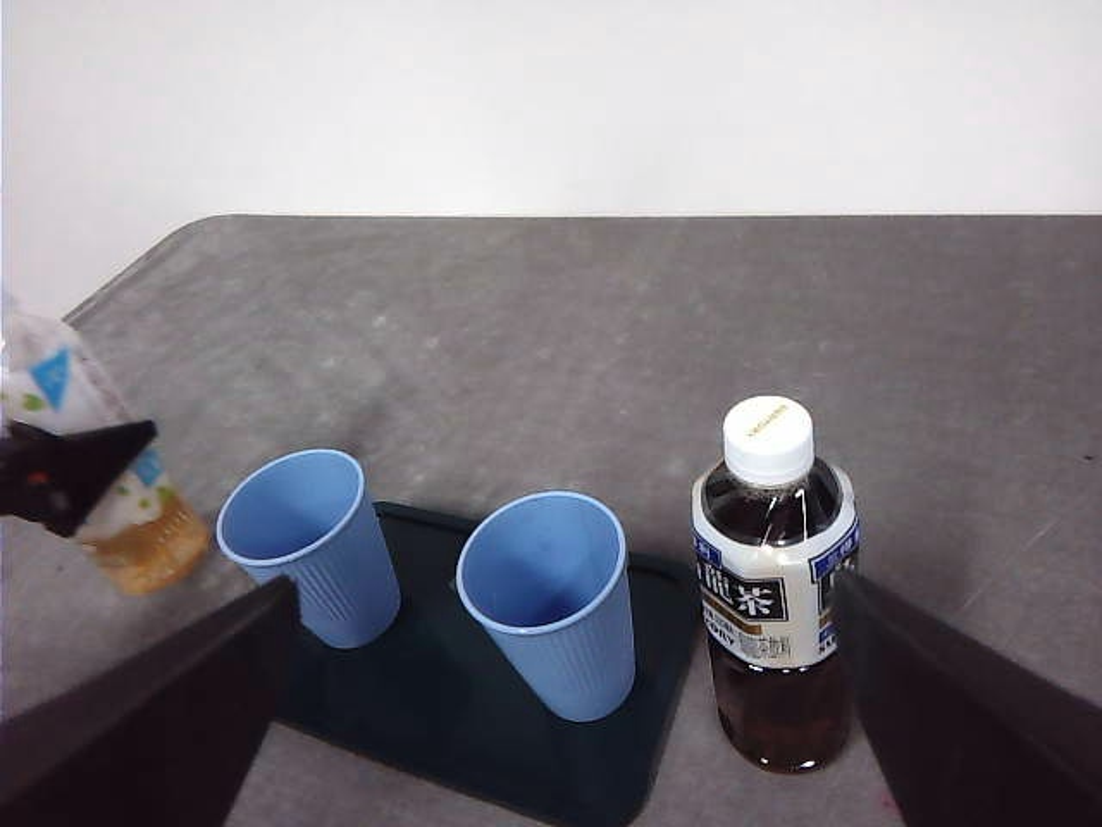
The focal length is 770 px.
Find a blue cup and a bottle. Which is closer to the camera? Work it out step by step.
Blue cup: at (300, 521), depth ~ 47.1 cm
Bottle: at (775, 516), depth ~ 27.6 cm
Comparison: 27.6 < 47.1
Answer: bottle
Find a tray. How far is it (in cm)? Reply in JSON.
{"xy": [431, 702], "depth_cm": 44.0}
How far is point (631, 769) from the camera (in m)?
0.39
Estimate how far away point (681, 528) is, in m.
0.50
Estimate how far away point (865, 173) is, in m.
0.69
